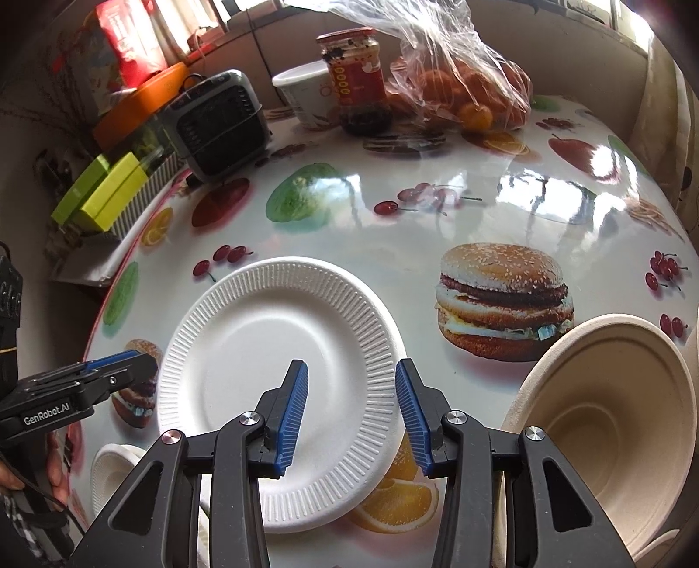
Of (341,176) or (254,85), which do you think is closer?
(341,176)

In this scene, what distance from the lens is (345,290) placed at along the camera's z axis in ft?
0.530

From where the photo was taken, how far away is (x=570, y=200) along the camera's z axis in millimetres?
169

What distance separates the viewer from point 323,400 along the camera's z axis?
142 millimetres

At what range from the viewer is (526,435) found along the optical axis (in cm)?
6.2

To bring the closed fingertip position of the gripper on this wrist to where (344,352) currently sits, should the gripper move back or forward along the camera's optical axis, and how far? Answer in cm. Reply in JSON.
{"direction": "forward", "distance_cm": 2.4}

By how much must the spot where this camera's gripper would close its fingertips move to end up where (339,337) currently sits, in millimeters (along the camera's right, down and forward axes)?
(-7, -13, 29)

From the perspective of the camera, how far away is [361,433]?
123 millimetres

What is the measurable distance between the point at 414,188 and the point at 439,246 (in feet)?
0.220

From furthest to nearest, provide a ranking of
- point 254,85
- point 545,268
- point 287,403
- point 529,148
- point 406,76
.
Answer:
point 254,85, point 406,76, point 529,148, point 545,268, point 287,403

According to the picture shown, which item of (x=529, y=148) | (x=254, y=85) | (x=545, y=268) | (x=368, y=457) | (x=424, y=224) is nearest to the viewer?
(x=368, y=457)

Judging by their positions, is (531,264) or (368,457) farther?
(531,264)

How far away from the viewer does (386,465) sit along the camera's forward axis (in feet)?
0.356

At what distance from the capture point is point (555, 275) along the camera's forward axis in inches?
5.61

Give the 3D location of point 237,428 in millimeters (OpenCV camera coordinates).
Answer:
(-34, 41, 71)

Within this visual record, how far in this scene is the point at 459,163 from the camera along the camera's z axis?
219 mm

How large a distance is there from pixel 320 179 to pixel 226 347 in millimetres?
178

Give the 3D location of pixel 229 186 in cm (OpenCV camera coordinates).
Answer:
(-15.0, -14.0, 29.5)

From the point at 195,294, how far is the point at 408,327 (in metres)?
0.182

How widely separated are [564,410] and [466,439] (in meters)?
0.091

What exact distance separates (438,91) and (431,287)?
0.241 m

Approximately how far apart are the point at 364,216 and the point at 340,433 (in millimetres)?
157

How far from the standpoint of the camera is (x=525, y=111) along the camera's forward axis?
21.2 cm

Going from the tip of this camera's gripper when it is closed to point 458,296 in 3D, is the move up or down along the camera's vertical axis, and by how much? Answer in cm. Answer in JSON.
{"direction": "up", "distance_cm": 3.7}

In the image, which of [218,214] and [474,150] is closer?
[474,150]

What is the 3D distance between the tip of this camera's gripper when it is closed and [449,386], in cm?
5.3

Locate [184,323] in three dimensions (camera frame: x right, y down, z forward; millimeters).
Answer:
(-127, 20, 180)
